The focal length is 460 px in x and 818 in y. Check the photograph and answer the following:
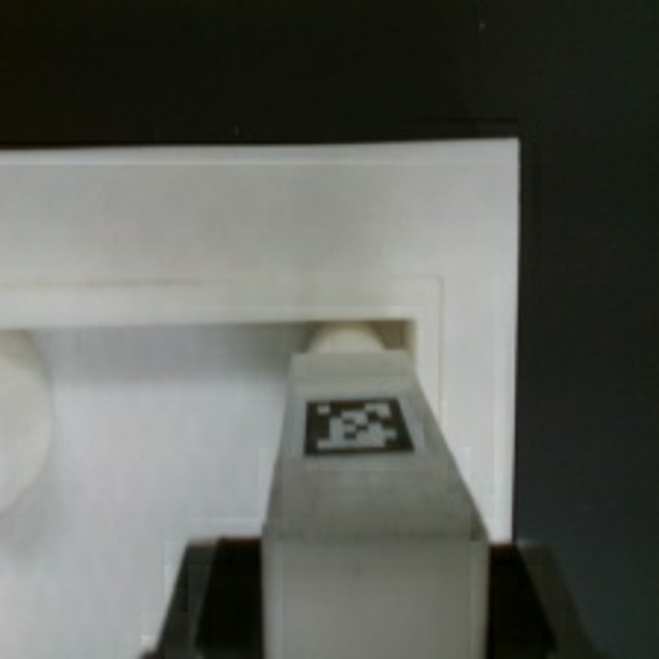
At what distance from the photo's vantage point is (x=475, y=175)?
123mm

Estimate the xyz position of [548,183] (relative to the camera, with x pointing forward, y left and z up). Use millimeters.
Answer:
(152, -70, 26)

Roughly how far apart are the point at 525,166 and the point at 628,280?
4.1 centimetres

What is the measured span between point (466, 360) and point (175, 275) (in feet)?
0.261

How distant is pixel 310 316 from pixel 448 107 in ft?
0.203

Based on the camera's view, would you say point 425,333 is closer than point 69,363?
Yes

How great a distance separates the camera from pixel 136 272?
0.406ft

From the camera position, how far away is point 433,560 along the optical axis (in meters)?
0.063

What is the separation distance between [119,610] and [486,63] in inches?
6.28

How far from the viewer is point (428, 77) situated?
0.148 meters

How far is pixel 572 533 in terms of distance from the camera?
0.163 m

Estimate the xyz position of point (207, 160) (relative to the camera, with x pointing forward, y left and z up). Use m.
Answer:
(0.121, 0.033, 0.024)

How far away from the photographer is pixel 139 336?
151 millimetres

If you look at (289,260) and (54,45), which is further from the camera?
(54,45)

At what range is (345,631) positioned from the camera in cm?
6.3

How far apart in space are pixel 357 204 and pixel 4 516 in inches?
5.27

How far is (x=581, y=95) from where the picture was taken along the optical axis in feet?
0.490

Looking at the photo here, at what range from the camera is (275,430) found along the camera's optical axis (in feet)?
0.507

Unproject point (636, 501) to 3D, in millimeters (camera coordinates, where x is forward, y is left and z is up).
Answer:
(162, -105, -35)

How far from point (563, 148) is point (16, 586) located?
201 mm

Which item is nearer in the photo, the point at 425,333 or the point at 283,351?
the point at 425,333
